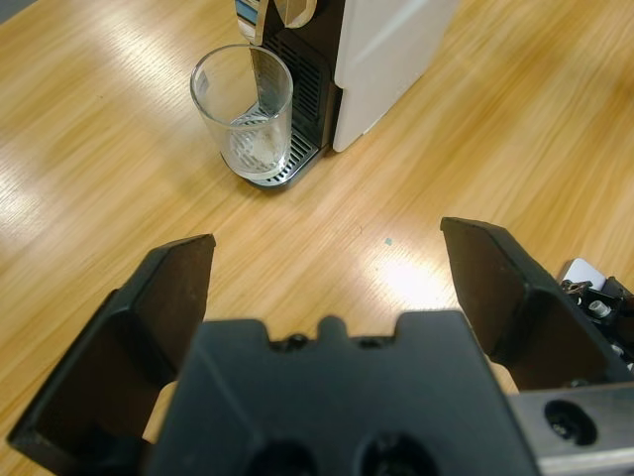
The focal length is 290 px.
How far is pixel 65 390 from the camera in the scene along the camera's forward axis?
0.186 ft

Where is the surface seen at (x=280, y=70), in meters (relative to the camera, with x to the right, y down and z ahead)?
(-0.033, -0.142, 0.225)

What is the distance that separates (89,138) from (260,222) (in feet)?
0.661

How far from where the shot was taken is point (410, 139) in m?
0.347

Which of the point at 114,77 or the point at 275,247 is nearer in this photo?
the point at 275,247

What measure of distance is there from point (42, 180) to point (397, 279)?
0.374 metres

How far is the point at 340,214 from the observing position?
0.315 meters

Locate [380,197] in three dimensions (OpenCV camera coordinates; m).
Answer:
(0.063, -0.065, 0.324)

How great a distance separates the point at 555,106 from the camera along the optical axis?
381 mm

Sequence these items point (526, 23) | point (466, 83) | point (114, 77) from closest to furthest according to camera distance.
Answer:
point (114, 77) → point (466, 83) → point (526, 23)

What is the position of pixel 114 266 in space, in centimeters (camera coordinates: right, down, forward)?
(-19.8, 0.9, 27.8)

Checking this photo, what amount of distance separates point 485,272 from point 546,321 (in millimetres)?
23

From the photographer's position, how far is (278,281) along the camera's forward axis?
29.1cm

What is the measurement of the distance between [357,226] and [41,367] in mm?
317

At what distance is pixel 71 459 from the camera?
54 mm

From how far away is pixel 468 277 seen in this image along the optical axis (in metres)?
0.104

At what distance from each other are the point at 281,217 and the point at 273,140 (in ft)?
0.284

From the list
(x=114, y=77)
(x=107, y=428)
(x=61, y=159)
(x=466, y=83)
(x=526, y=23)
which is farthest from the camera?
(x=526, y=23)

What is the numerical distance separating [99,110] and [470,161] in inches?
16.53

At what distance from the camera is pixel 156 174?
0.998ft

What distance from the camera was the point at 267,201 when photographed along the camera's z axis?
31.0cm

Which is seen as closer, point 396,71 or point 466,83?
point 396,71
